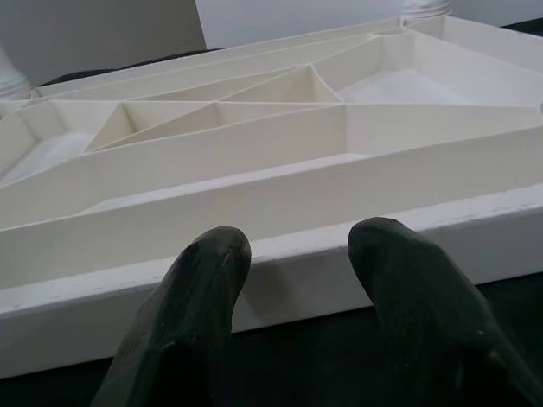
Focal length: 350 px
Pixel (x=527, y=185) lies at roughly 0.118m from the camera.
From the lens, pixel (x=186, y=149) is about 0.172m away.
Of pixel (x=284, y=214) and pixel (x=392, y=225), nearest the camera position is pixel (x=392, y=225).
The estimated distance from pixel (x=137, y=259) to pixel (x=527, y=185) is 0.137m.
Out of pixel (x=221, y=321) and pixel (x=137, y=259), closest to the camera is pixel (x=221, y=321).
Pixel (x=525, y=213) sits 0.102m from the camera.
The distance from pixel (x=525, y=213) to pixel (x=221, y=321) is 0.093m.
